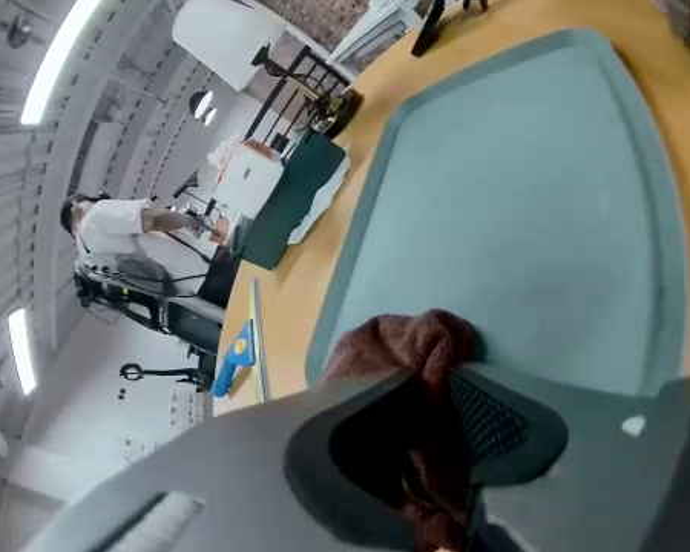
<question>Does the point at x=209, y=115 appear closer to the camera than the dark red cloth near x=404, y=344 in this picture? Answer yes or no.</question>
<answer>no</answer>
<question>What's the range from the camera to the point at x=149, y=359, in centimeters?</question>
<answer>approx. 295.6 cm</answer>
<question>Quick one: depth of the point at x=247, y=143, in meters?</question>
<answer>approx. 0.294 m</answer>
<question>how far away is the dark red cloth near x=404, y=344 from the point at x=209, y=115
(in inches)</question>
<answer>approx. 197.3 in</answer>
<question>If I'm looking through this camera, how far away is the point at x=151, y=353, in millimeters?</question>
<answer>approx. 2977 mm</answer>
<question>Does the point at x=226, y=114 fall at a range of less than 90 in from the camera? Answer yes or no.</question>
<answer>no</answer>
